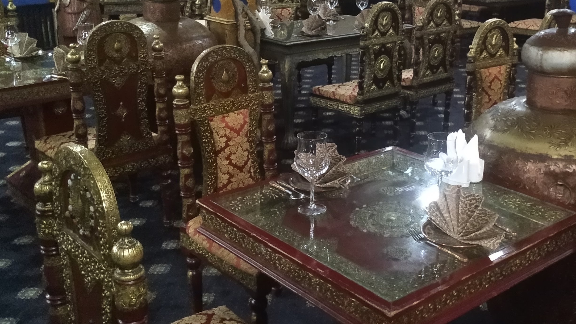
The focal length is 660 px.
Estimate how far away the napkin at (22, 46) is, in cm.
356.8
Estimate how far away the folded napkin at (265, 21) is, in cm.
460.2
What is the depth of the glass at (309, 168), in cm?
185.8
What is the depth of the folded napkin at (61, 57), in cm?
353.5
